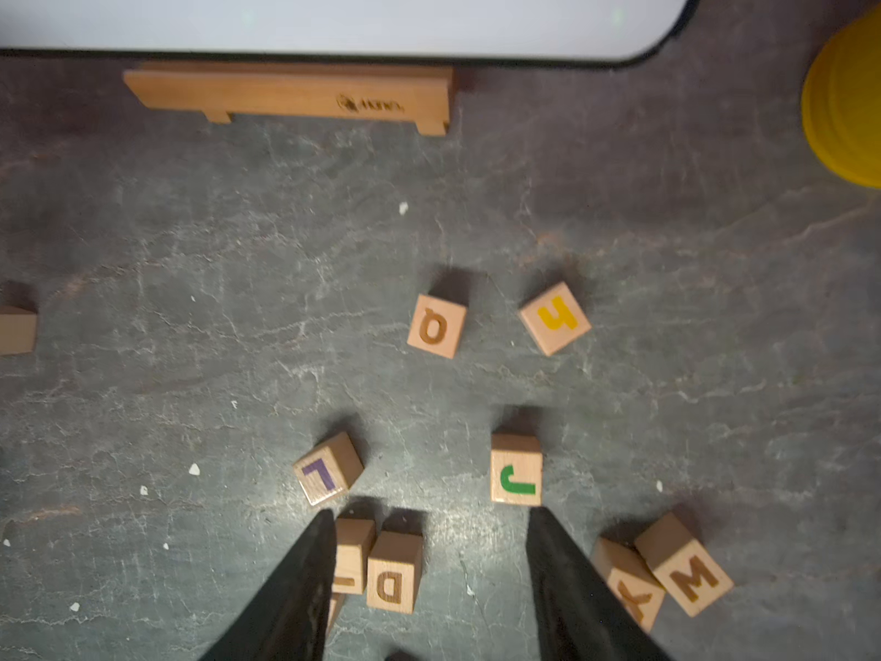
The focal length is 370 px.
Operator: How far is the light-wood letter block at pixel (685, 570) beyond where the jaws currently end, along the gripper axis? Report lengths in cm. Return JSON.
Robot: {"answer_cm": 6.5}
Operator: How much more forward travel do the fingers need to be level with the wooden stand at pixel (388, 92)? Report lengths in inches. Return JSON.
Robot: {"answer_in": 6.3}
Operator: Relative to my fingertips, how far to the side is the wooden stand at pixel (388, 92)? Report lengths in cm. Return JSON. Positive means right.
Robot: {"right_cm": -2.3}
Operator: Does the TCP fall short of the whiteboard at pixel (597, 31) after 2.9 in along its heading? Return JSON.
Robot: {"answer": true}
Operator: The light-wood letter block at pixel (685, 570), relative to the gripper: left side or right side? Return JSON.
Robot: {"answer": "right"}
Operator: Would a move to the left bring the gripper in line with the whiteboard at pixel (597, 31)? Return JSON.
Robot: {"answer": false}
